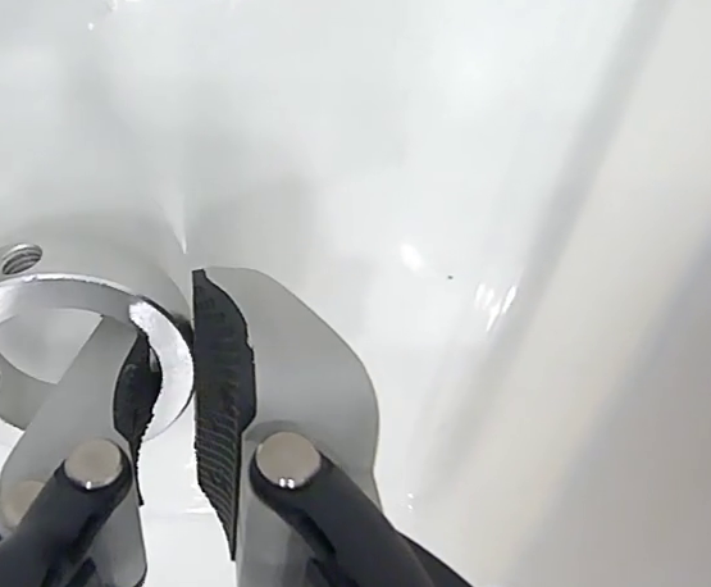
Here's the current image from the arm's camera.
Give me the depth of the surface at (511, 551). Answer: 22.2 cm.
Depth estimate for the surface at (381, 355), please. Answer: 15.1 cm.
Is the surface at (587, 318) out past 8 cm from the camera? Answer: Yep.
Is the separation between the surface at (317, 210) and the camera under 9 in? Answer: Yep.
